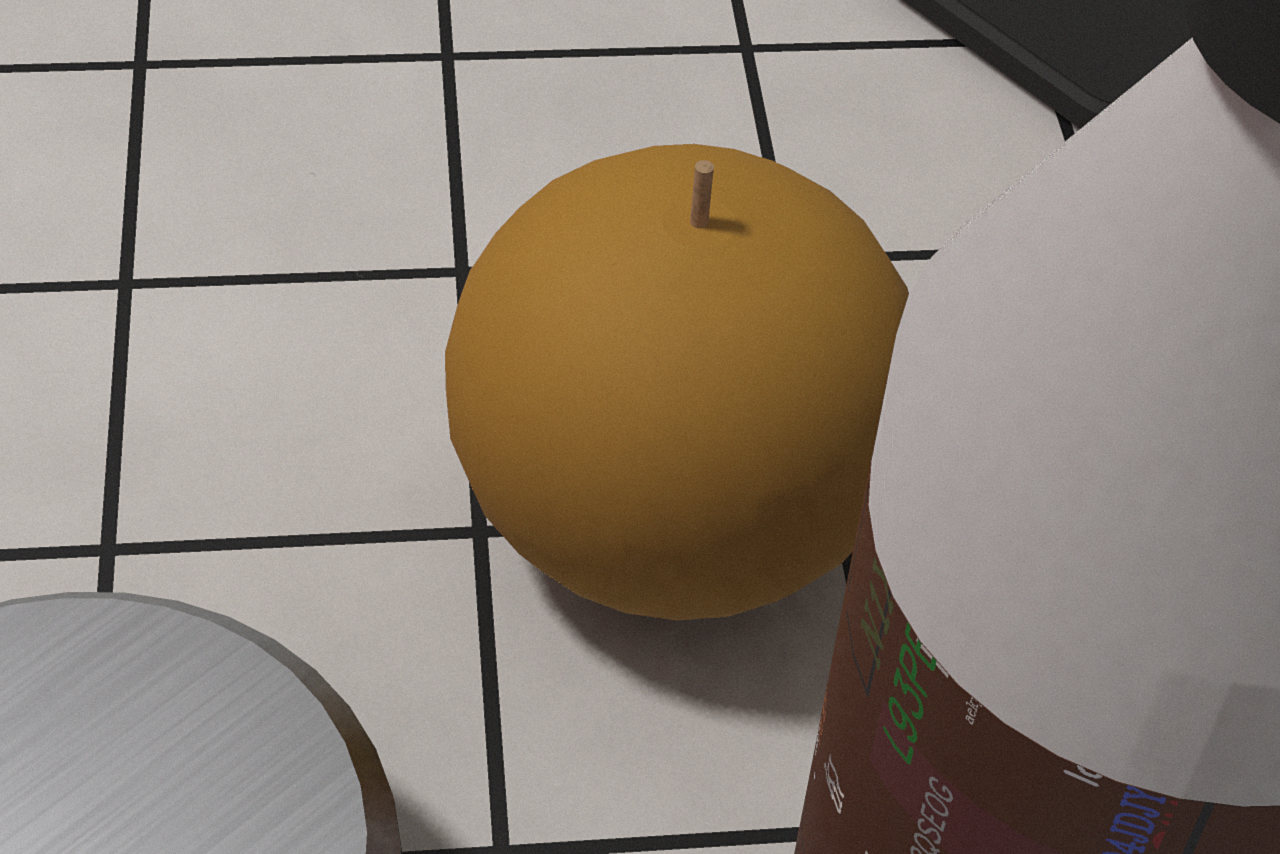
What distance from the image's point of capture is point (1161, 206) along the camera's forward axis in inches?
7.03

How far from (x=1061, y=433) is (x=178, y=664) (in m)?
0.145

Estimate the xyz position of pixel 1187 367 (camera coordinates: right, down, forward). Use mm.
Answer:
(43, -5, 178)

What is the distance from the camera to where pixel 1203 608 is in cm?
18.4

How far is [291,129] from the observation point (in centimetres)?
41.1

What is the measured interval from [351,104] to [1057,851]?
246 millimetres

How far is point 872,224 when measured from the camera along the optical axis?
1.320ft

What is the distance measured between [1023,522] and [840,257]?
12.6 centimetres

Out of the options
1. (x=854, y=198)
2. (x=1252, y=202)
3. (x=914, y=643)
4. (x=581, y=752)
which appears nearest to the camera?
(x=1252, y=202)

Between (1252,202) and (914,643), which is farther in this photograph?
(914,643)

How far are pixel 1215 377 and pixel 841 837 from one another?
85 mm

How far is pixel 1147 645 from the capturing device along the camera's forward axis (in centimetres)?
18.6

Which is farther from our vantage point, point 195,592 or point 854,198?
point 854,198

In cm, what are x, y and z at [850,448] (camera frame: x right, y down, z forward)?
(2.9, 0.3, 30.7)

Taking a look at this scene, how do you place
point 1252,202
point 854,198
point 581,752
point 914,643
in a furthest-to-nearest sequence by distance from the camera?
1. point 854,198
2. point 581,752
3. point 914,643
4. point 1252,202

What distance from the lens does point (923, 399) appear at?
0.200 metres

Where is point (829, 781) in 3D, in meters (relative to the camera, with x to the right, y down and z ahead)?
(0.021, 0.038, 0.245)

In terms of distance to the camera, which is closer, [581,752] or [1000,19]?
[581,752]

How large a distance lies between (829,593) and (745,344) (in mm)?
63

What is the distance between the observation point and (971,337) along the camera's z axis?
19.6 centimetres

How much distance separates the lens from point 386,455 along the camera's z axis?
0.362 meters

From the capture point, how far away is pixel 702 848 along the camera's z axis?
31.8 centimetres

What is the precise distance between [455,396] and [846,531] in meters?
0.058
